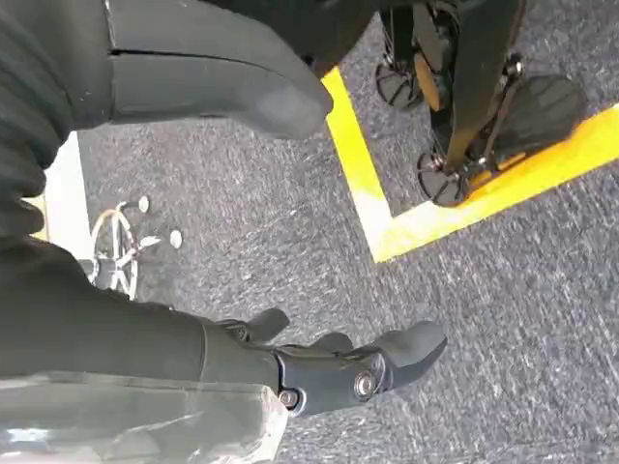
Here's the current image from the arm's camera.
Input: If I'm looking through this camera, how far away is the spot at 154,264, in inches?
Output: 45.9 in
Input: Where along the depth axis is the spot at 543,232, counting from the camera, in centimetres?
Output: 54.0 cm
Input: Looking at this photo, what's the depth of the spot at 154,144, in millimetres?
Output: 1185 mm
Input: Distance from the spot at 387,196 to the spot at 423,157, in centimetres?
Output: 9.4 cm
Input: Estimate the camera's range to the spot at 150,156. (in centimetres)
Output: 119.7 cm
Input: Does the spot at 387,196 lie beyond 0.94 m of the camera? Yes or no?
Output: No
